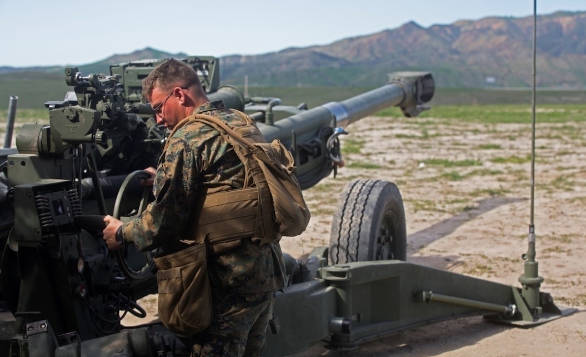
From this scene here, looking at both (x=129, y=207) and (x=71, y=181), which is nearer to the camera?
(x=71, y=181)

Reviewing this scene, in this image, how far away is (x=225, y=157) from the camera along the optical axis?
3125mm

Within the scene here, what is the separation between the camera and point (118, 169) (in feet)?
15.4

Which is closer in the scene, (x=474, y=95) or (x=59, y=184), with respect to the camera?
(x=59, y=184)

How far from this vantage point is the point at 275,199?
10.2 feet

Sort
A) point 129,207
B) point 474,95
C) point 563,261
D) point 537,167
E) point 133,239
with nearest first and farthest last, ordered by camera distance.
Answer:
point 133,239
point 129,207
point 563,261
point 537,167
point 474,95

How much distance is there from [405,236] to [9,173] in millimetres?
3515

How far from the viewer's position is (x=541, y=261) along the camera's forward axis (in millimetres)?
7423

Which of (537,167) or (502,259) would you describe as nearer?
(502,259)

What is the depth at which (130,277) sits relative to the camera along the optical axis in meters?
3.74

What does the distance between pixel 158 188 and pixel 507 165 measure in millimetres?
12648

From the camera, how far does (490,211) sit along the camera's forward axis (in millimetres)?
10238

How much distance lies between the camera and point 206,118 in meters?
3.13

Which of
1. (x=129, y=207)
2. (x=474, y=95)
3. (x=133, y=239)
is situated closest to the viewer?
(x=133, y=239)

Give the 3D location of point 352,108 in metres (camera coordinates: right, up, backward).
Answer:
(0.58, 0.67, -7.54)

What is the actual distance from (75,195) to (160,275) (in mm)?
654

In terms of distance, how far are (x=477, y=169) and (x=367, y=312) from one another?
32.6 ft

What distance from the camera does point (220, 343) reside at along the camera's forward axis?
3.22m

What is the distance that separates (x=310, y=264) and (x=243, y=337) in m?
1.84

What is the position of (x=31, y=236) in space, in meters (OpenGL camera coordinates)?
(-1.11, -0.24, -3.32)

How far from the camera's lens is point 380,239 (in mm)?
5898

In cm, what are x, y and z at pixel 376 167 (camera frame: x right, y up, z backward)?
(156, 20, -1466)

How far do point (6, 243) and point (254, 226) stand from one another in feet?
3.99
